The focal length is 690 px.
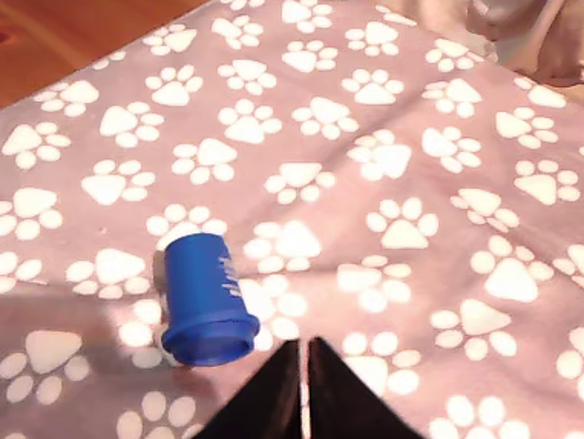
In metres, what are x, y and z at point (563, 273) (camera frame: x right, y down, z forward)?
(0.117, 0.023, 0.302)

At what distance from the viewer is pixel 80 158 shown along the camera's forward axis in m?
0.336

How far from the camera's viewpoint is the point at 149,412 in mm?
249

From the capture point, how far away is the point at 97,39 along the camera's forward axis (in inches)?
16.14

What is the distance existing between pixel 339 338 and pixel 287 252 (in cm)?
4.8

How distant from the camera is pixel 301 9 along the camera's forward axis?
0.438 meters

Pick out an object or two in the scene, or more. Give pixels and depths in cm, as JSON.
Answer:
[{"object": "blue capsule", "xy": [204, 297], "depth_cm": 24.4}, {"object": "paw-print cloth", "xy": [514, 231], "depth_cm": 32.2}]

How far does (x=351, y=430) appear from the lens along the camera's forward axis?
0.305 ft

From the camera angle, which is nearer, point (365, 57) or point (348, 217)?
point (348, 217)

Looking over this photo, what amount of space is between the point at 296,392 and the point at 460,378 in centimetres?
17.4

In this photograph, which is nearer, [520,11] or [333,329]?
[333,329]

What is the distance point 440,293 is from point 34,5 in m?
0.311

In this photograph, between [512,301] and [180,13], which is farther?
[180,13]

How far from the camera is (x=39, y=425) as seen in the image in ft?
0.797

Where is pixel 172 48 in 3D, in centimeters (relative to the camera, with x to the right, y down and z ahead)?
(-7.0, -10.1, 40.4)

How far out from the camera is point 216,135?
35.5 cm

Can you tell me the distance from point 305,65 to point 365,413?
1.064 feet

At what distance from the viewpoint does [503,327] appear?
28.3cm
